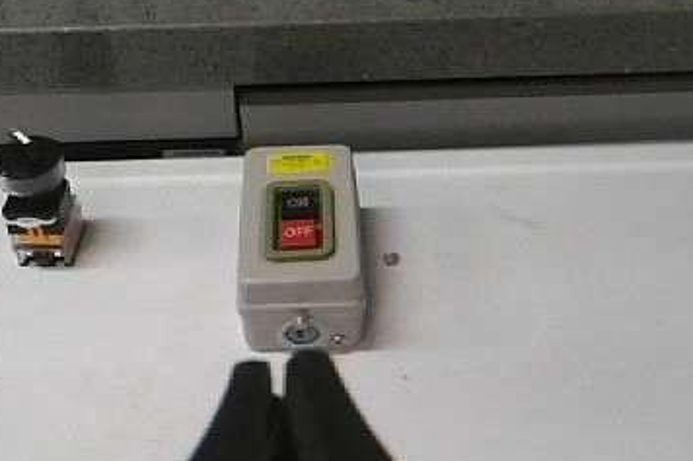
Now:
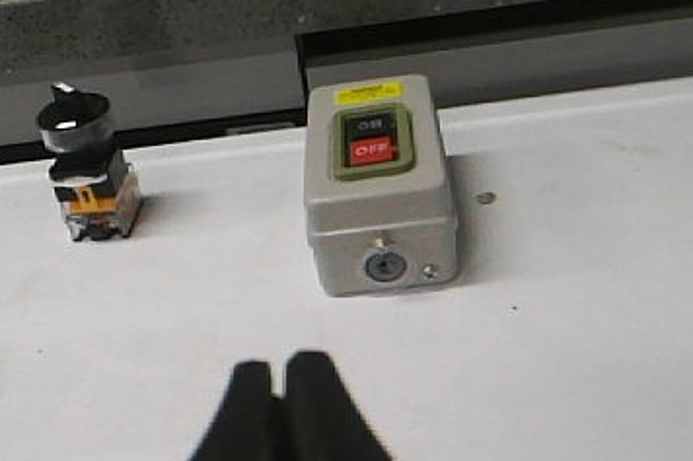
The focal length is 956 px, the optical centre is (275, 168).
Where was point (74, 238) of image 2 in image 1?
[21, 262]
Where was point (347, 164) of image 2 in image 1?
[276, 245]
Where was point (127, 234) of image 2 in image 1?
[70, 262]
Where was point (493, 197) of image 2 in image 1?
[397, 258]
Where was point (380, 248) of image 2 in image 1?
[299, 322]
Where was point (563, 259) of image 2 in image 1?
[450, 331]
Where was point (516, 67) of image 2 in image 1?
[429, 122]
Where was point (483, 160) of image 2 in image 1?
[393, 217]
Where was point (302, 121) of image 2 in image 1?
[234, 154]
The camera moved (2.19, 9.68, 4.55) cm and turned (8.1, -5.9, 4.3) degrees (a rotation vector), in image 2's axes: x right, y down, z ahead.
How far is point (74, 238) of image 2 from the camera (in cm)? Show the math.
In image 1: (21, 262)
Lens distortion: small
Without the rotation = (21, 262) rotated by (-8.1, 5.9, -4.3) degrees = (132, 413)
Parallax in y = 413 - 238 = 175 px
Pixels from centre = 413 - 168 = 245 px
Depth = (focal length * move down - pixels from centre * move ahead) / parallax = (956 * 9.68 - 245 * 4.55) / 175 = (9254.08 - 1114.75) / 175 = 8139.33 / 175 = 46.5 cm
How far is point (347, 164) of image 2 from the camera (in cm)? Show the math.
In image 1: (276, 245)
Lens distortion: small
Without the rotation = (276, 245) rotated by (-8.1, 5.9, -4.3) degrees = (387, 380)
Parallax in y = 380 - 164 = 216 px
Pixels from centre = 380 - 168 = 212 px
Depth = (focal length * move down - pixels from centre * move ahead) / parallax = (956 * 9.68 - 212 * 4.55) / 216 = (9254.08 - 964.6) / 216 = 8289.48 / 216 = 38.4 cm
